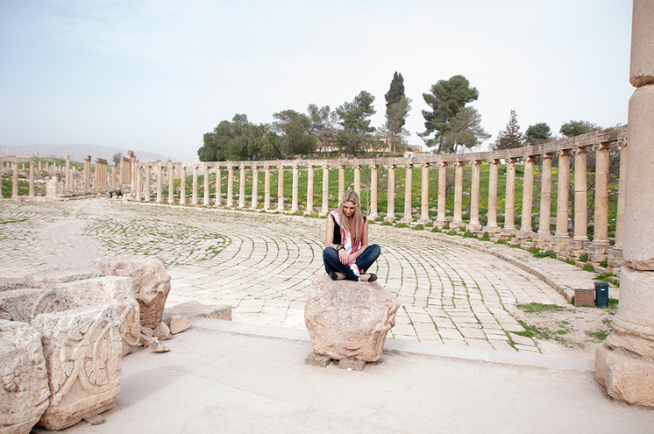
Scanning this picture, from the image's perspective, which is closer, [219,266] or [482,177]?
[219,266]

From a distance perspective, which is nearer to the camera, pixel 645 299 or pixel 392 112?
pixel 645 299

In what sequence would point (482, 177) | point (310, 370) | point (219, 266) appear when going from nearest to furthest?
point (310, 370)
point (219, 266)
point (482, 177)

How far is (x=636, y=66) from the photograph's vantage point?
4.17 metres

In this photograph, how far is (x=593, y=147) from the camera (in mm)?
14377

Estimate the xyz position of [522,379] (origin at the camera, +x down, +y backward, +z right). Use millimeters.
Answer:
(1533, -4119, 1846)

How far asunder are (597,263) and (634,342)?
417 inches

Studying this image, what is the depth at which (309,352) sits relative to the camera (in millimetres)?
4776

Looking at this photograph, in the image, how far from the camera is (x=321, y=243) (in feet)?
57.8

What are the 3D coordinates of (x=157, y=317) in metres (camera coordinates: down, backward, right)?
(1.19, -5.19, -2.01)

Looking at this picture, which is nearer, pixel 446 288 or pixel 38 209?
pixel 446 288

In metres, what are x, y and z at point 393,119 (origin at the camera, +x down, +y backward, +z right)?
(-13.00, -57.98, 8.85)

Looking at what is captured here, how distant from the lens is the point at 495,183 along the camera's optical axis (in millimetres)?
20874

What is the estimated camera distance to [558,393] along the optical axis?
3858mm

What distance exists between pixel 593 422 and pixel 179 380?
3455 millimetres

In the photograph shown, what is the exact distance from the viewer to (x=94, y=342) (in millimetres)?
3168

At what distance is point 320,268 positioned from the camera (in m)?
12.3

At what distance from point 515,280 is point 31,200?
4184 cm

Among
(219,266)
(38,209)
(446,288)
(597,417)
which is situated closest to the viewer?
(597,417)

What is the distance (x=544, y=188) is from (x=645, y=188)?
14195 millimetres

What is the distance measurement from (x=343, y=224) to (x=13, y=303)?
3035mm

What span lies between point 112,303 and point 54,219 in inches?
868

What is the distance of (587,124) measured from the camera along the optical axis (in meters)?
31.5
